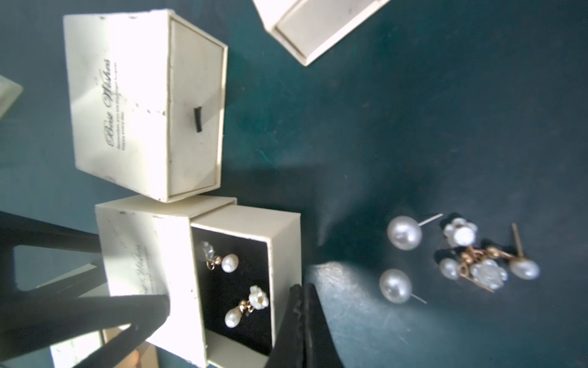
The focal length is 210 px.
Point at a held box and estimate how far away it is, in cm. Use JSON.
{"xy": [127, 96], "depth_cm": 10.3}
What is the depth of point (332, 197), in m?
0.109
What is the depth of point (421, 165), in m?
0.092
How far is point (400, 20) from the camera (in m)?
0.088
